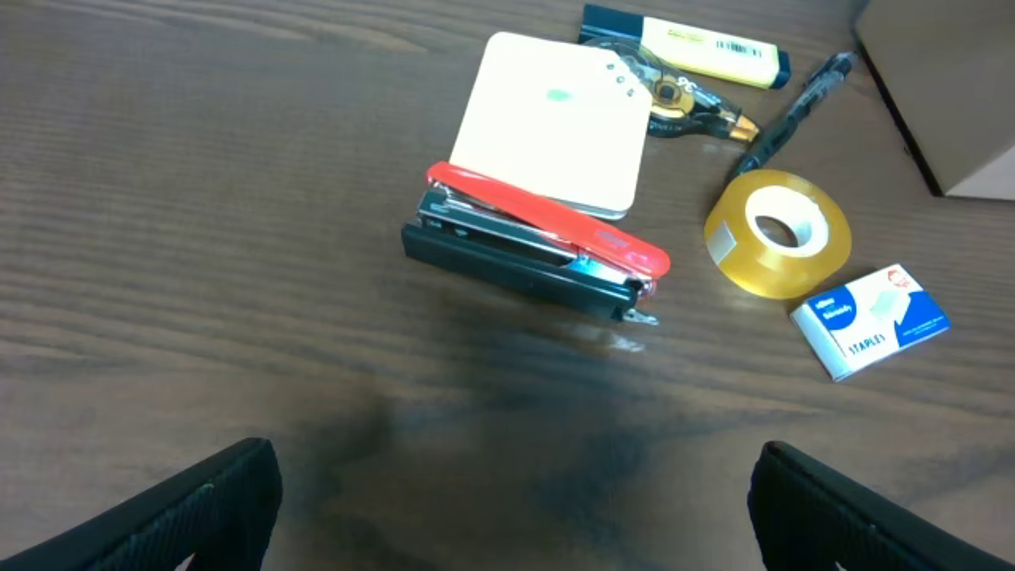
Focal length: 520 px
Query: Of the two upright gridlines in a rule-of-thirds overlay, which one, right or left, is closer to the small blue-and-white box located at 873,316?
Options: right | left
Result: right
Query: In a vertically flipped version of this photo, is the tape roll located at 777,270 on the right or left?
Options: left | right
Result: right
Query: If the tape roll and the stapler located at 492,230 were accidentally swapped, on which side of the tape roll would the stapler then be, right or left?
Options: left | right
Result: right
